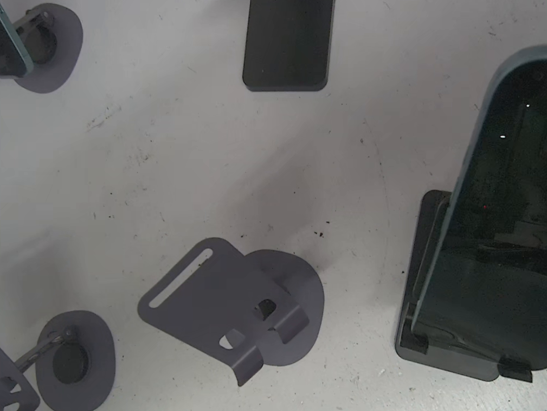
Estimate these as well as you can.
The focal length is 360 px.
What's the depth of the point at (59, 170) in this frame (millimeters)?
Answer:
355 millimeters or so.
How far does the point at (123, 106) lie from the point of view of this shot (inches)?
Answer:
I'd estimate 13.7 inches.
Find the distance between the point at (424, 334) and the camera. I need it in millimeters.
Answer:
Estimated at 194 millimeters.
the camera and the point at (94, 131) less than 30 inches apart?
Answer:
Yep
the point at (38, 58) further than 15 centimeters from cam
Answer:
Yep
